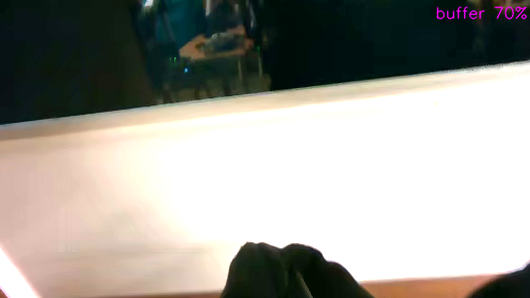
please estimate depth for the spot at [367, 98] 46 cm
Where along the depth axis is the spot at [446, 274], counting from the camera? 62 cm
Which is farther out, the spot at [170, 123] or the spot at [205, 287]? the spot at [205, 287]
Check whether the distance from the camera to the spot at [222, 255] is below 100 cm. yes
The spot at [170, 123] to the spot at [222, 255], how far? 28 cm
